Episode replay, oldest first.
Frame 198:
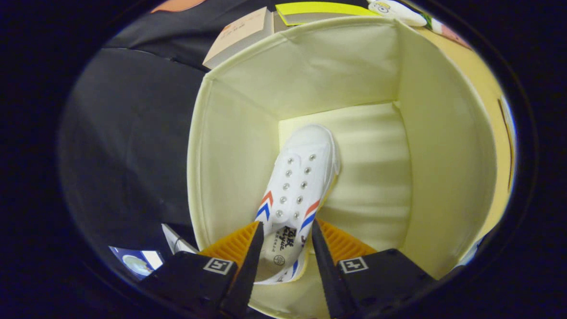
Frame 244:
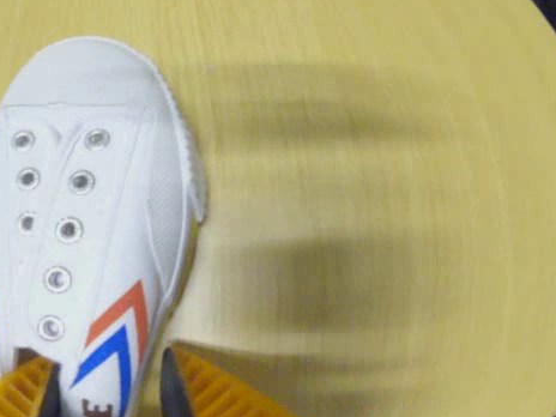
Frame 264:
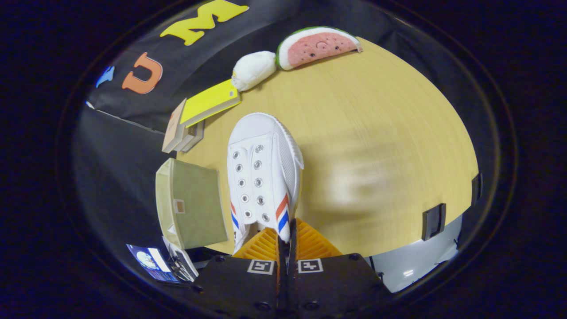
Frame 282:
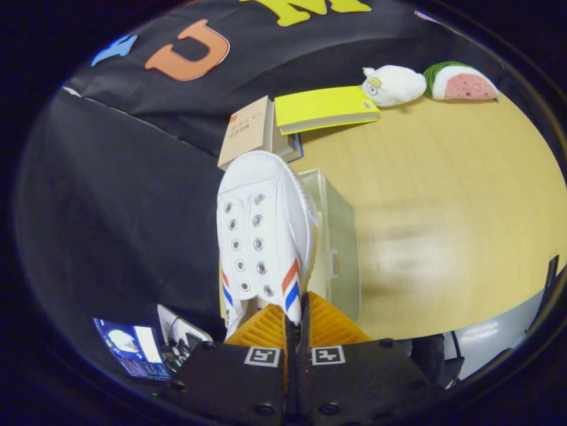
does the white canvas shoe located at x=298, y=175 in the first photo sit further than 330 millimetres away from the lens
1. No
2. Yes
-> 1. No
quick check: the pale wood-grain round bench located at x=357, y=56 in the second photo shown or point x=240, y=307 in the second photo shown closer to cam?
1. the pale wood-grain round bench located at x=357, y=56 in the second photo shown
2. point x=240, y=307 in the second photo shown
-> 2. point x=240, y=307 in the second photo shown
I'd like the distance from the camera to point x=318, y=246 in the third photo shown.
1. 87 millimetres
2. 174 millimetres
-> 1. 87 millimetres
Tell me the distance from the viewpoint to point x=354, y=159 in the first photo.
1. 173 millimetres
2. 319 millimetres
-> 1. 173 millimetres
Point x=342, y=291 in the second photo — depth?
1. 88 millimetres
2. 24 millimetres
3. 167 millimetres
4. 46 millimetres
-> 3. 167 millimetres
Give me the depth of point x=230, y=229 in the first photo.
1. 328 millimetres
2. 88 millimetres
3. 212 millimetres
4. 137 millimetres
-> 4. 137 millimetres
